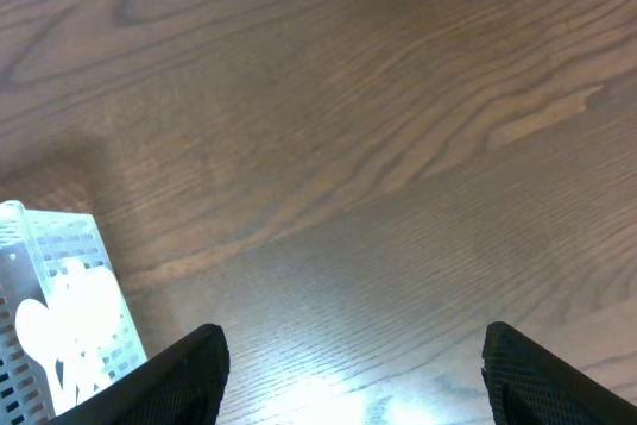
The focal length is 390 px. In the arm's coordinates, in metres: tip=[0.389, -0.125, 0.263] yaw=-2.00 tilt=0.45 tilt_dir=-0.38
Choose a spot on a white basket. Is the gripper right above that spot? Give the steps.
White basket: pixel (4, 375)
Where the gripper would land: (355, 254)
Error right in the image: about -0.318 m
Error up in the image: about -0.112 m
Image right, in the arm's axes = (cos(yaw), sin(yaw)) = (cos(-2.00), sin(-2.00)) = (-0.416, -0.909)
Image up, in the arm's axes = (-sin(yaw), cos(yaw)) = (0.909, -0.416)
Move = error right * image right + error up * image up = -0.318 * (-0.416, -0.909) + (-0.112) * (0.909, -0.416) = (0.030, 0.336) m
Goal = tip + move = (0.389, -0.125) + (0.030, 0.336) = (0.419, 0.211) m
Distance to move = sqrt(0.030^2 + 0.336^2) = 0.337 m
Lined up (within 0.02 m)? 0.337 >= 0.02, so no
